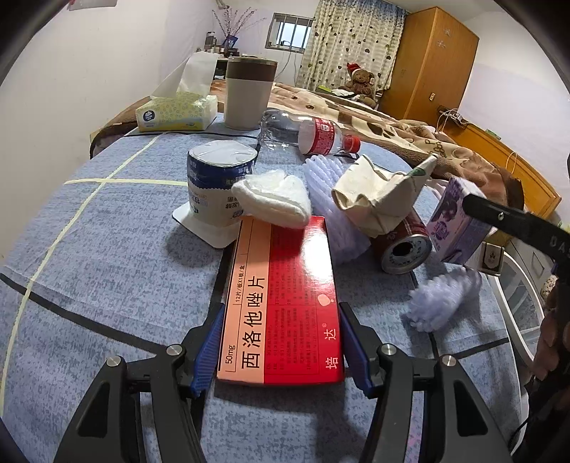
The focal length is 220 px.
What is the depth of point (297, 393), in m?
0.097
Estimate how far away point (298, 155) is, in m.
0.287
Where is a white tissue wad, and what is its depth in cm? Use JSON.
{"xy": [276, 198], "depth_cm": 11.7}
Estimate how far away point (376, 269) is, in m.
0.168
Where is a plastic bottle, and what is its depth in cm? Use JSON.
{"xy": [315, 135], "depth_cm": 25.8}
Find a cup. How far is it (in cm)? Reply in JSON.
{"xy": [250, 76], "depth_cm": 26.2}
